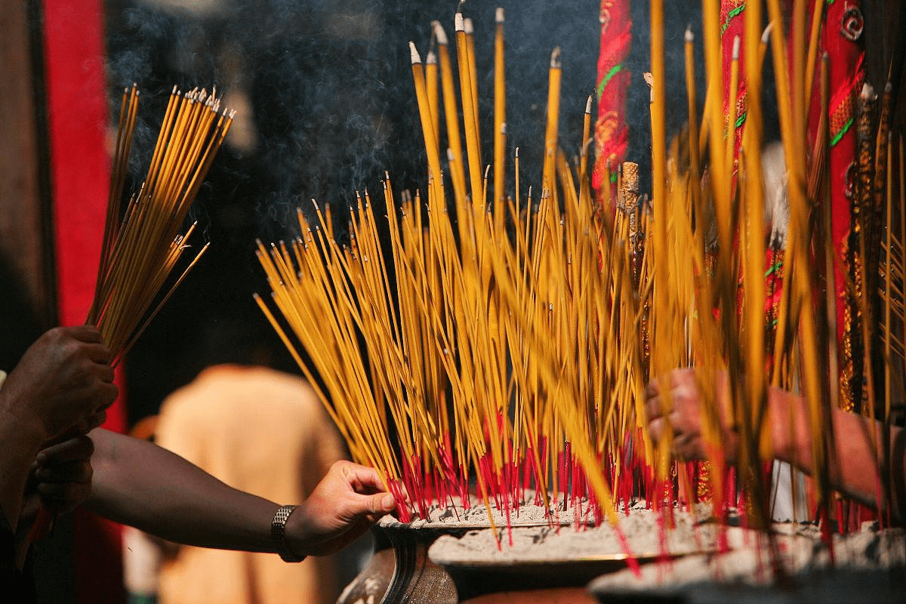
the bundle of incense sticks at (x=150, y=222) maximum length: 402 millimetres
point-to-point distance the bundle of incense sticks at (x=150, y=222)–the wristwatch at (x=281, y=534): 326 millimetres
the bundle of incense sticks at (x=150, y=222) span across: 91 millimetres
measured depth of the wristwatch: 1211 millimetres
